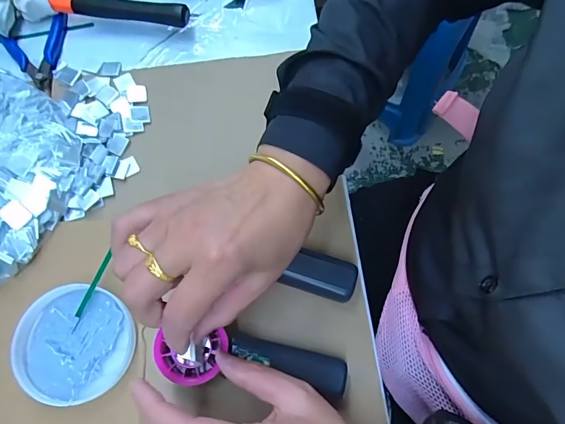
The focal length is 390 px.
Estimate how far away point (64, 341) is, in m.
0.330
